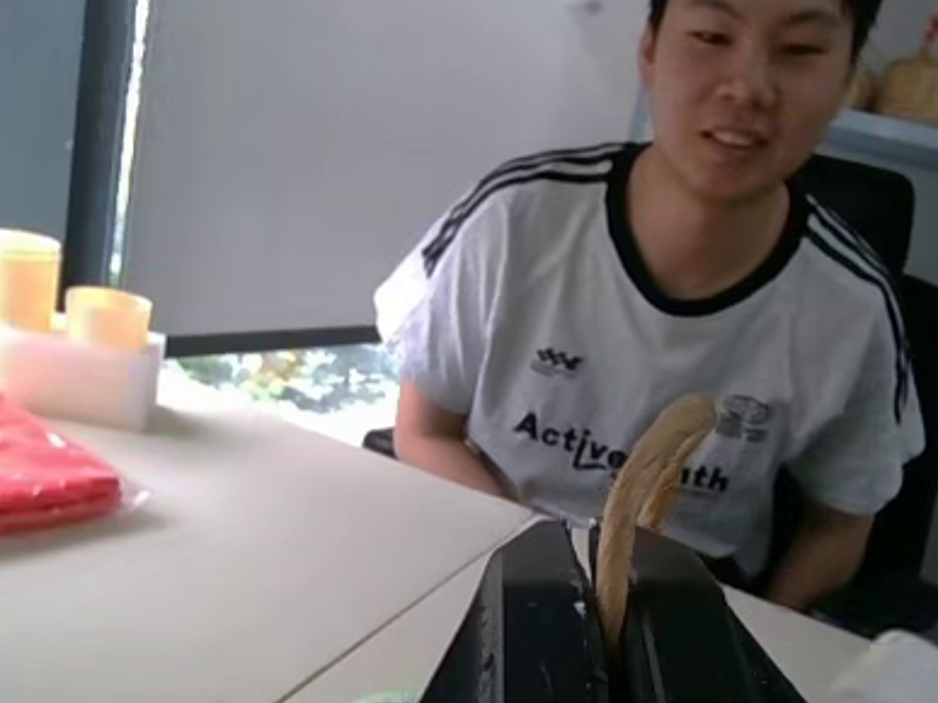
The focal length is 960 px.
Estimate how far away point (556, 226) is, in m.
0.88
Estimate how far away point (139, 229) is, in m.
1.01
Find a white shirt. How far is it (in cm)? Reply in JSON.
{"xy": [527, 318], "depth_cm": 90.0}
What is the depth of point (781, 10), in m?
0.70
